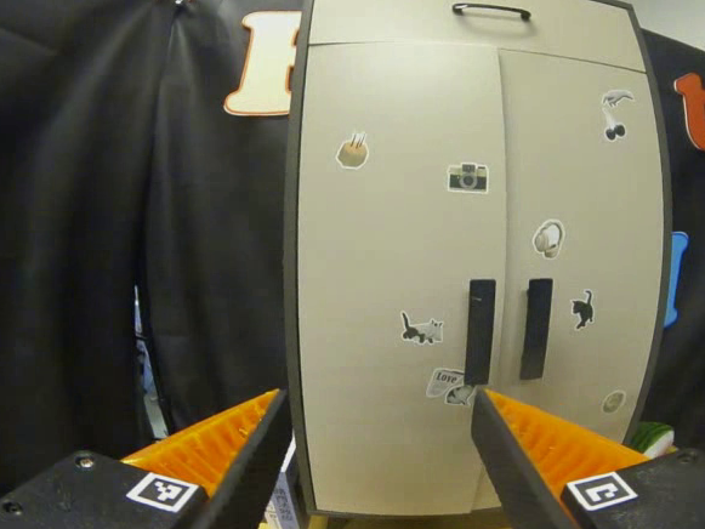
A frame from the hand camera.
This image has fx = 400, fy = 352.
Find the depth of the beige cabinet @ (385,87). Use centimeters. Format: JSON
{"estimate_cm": 40}
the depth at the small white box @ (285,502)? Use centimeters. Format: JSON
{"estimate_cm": 53}
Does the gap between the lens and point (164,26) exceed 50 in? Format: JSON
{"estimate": false}
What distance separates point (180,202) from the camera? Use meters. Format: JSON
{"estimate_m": 0.79}
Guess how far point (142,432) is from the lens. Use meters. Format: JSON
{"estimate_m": 0.72}
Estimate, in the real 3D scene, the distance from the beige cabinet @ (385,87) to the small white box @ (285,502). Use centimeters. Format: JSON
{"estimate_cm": 72}
